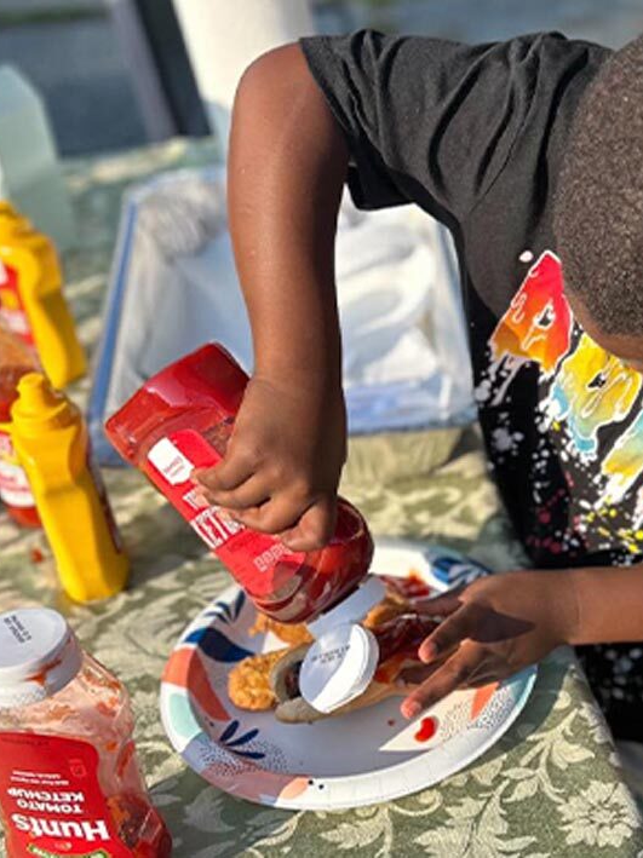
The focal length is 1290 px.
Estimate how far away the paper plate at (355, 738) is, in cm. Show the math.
Edges: (162, 674), (538, 674)
True size ≈ 31.3 cm
Size in the image = 538 - 162 = 376 px
Depth = focal length · true size / size in the image = 1290 · 31.3 / 376 = 107.4 cm
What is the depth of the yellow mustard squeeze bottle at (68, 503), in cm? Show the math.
Edges: (26, 373), (103, 601)
True size ≈ 22.1 cm
Size in the image = √((103 - 26)² + (601 - 373)²) = 241 px
Depth = focal length · true size / size in the image = 1290 · 22.1 / 241 = 118.3 cm
